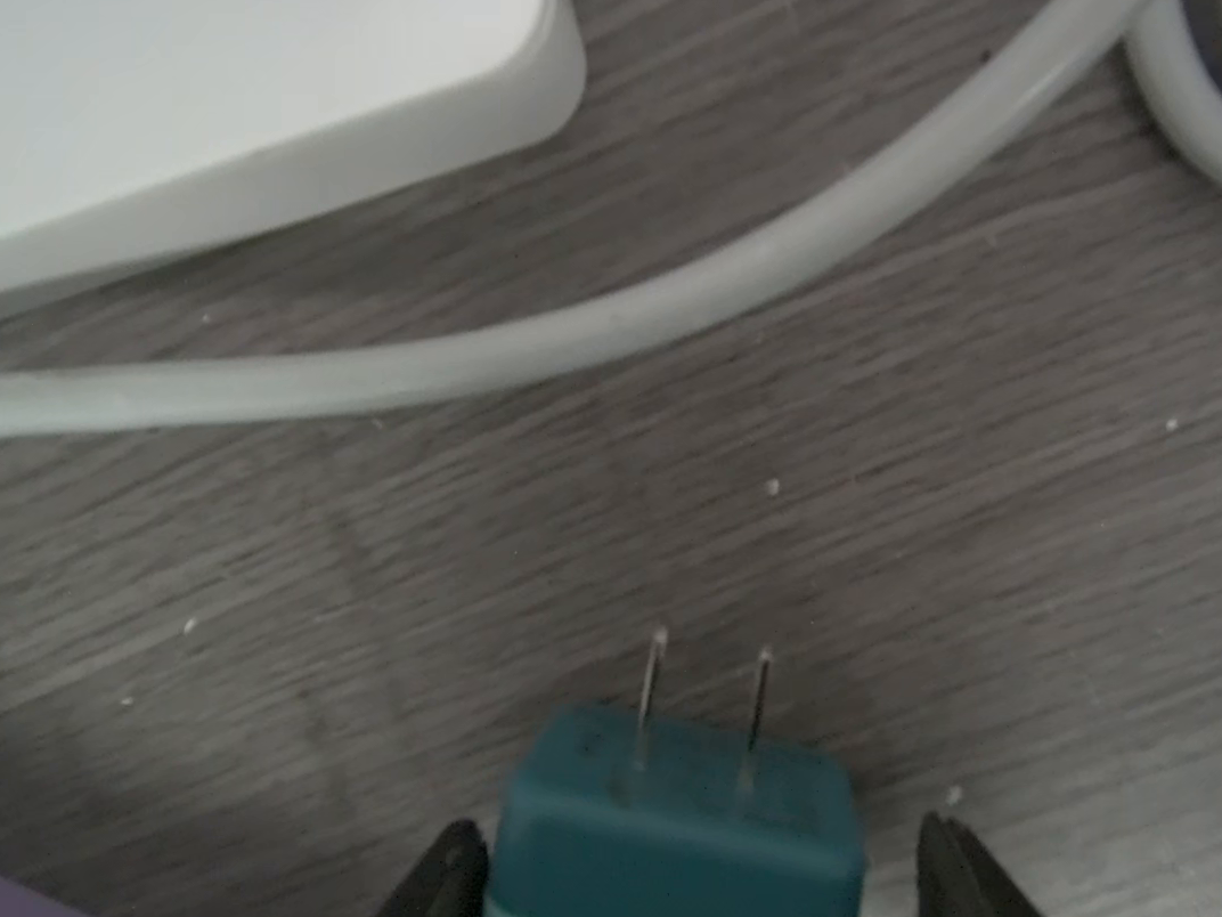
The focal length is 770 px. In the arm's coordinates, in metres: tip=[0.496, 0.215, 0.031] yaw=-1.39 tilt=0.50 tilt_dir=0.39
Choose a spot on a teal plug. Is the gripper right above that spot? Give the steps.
Teal plug: at (679, 866)
Where the gripper would land: (721, 857)
Gap right in the picture ≈ -0.003 m
Gap up in the picture ≈ 0.008 m
Picture right, in the arm's axes = (cos(yaw), sin(yaw)) = (cos(-1.39), sin(-1.39)) = (0.180, -0.984)
Picture up, in the arm's axes = (-sin(yaw), cos(yaw)) = (0.984, 0.180)
Move = gap right × picture right + gap up × picture up = -0.003 × (0.180, -0.984) + 0.008 × (0.984, 0.180) = (0.007, 0.004) m
Target = tip + move = (0.496, 0.215) + (0.007, 0.004) = (0.503, 0.219) m
Length of the move = √(0.007² + 0.004²) = 0.008 m
Lined up (within 0.02 m)? 0.008 < 0.02, so yes
